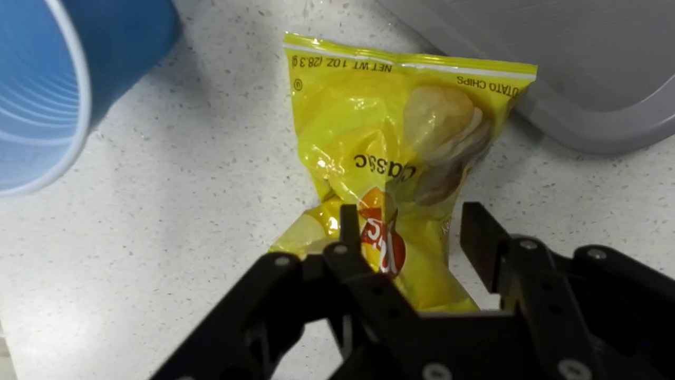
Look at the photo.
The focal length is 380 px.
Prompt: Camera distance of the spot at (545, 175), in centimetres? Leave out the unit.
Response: 24.9

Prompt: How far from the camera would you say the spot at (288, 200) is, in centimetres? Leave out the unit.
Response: 26.0

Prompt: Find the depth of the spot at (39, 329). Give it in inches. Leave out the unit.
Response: 12.6

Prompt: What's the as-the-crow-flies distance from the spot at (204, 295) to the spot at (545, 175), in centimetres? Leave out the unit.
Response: 26.2

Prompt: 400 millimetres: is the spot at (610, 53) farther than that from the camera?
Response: No.

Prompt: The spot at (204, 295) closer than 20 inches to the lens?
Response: Yes.

